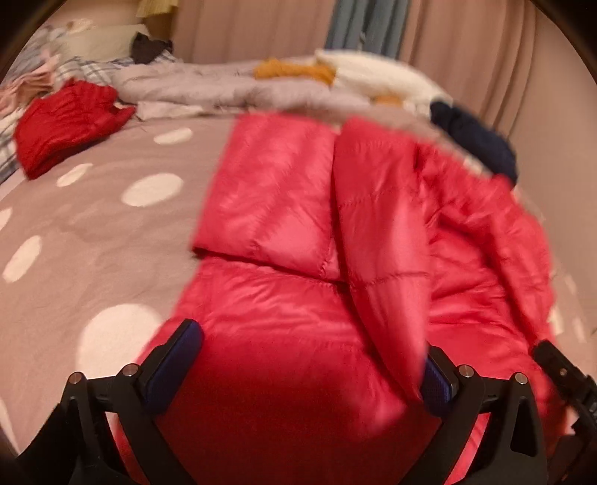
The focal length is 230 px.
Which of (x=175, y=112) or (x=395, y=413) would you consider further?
(x=175, y=112)

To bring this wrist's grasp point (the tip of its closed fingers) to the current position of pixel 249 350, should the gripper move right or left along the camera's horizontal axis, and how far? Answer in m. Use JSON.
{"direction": "left", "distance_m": 0.023}

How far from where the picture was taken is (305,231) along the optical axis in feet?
0.438

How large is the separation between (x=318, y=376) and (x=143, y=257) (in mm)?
144

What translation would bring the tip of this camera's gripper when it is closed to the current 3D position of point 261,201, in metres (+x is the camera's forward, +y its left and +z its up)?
(0.011, 0.023, 0.068)

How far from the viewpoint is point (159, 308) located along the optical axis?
122 millimetres

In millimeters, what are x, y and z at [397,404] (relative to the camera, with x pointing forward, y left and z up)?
(82, -46, -69)

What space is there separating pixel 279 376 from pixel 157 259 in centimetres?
11.9

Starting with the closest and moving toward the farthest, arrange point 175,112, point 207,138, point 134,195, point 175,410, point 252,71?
point 175,410 → point 134,195 → point 207,138 → point 175,112 → point 252,71

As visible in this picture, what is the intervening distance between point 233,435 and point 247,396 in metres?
0.020

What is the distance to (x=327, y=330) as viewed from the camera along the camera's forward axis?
11.3cm

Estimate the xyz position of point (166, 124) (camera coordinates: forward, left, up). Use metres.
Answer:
(0.342, 0.256, 0.251)

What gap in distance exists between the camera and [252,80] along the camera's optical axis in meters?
0.535

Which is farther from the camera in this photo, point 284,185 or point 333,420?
point 284,185

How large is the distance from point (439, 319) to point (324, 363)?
0.073 metres

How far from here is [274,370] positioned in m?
0.096

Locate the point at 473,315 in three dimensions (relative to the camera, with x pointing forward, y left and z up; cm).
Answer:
(11.0, -11.0, -3.9)

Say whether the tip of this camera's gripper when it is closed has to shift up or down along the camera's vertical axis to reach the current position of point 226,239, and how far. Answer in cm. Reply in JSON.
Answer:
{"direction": "up", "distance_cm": 4.3}

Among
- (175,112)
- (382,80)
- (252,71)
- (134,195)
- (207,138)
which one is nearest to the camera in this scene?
(134,195)

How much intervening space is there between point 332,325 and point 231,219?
0.281 ft

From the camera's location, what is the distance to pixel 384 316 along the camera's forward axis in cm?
9.0

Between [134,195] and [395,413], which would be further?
[134,195]

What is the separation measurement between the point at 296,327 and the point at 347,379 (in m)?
0.037

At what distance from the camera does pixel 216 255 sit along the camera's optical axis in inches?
5.66

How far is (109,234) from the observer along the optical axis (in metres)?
0.150

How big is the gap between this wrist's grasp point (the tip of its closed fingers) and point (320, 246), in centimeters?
4.1

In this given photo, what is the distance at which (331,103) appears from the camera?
0.396 metres
